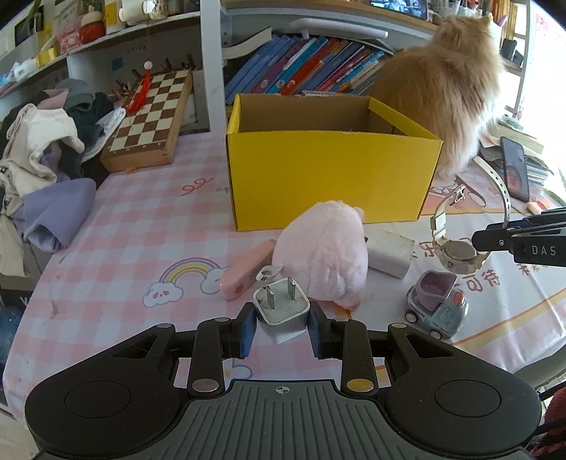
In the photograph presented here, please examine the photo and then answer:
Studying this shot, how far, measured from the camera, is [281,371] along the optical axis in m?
0.184

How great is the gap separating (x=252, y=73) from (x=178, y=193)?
39.7 centimetres

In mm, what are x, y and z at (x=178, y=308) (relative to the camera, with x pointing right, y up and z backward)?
(-96, -58, -222)

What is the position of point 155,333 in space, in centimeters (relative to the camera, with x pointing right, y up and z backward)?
(-4.7, -3.2, -8.5)

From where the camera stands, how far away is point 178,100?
1.477ft

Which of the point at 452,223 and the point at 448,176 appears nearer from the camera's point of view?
the point at 452,223

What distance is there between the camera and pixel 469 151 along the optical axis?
39.0 cm

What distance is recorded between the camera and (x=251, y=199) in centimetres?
27.0

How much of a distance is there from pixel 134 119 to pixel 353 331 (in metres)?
0.544

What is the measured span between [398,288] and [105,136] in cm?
55.4

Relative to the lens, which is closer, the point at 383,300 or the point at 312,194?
the point at 383,300

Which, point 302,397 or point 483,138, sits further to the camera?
point 483,138

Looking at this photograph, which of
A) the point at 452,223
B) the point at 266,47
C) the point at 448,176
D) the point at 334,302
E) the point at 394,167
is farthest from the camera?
the point at 266,47

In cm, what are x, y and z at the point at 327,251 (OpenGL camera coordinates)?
(3.1, -0.5, -18.5)

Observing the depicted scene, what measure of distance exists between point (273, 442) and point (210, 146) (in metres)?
0.522

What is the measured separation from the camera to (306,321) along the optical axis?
13.5cm

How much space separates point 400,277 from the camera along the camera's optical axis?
0.247 metres

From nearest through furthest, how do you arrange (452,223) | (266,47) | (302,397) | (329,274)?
(302,397) < (329,274) < (452,223) < (266,47)

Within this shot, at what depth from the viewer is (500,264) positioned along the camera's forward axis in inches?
10.35

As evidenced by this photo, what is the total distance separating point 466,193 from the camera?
39.1 cm

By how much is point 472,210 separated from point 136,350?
1.522 ft

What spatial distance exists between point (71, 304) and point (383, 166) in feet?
1.209

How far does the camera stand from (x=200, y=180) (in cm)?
38.6
